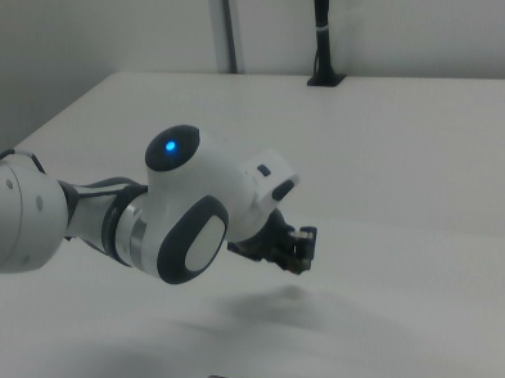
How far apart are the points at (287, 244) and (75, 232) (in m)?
0.306
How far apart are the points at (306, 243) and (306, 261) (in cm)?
8.0
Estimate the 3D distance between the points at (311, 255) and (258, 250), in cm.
9.1
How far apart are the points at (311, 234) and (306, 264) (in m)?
0.092
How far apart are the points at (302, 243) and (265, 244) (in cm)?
6.4
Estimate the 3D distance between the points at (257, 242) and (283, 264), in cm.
14.9
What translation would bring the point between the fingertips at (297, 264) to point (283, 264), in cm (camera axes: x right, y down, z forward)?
-2.1, 0.0, -0.3
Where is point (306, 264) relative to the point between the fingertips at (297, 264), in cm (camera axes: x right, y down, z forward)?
0.9, -0.1, -2.6
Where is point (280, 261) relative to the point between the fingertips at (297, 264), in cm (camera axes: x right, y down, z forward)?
-2.6, -0.4, -1.0
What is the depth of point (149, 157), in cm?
88.6
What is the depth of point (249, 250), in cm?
103.2
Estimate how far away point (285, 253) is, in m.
1.076
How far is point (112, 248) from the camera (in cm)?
93.7
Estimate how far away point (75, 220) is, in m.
0.912
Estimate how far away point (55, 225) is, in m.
0.732
